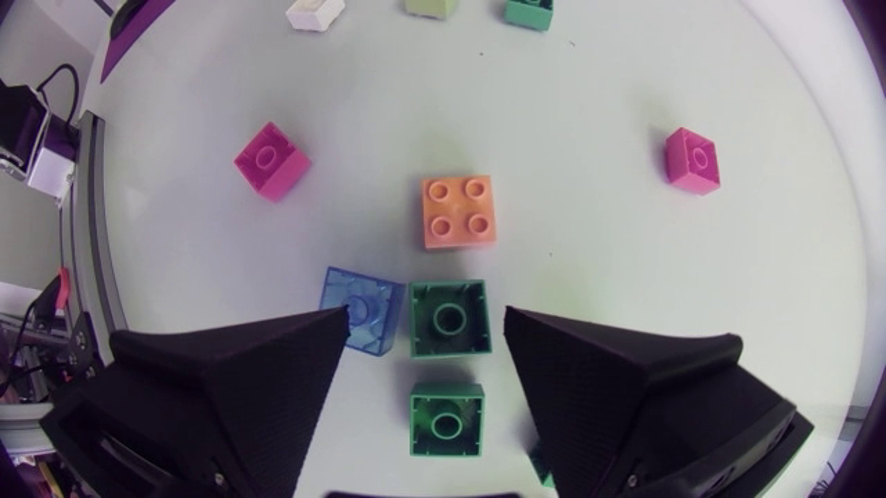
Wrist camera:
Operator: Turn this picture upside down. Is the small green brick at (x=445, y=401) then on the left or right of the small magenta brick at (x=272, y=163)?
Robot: left
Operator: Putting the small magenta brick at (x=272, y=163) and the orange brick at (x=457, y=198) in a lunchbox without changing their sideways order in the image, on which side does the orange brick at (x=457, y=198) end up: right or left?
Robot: right
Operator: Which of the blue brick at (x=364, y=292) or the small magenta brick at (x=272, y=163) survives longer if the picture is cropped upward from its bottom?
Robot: the small magenta brick
